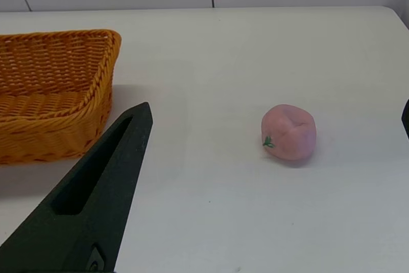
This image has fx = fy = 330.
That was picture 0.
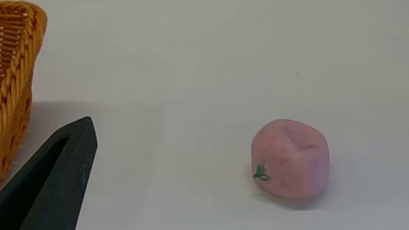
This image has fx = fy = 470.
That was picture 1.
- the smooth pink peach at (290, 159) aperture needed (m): 0.06
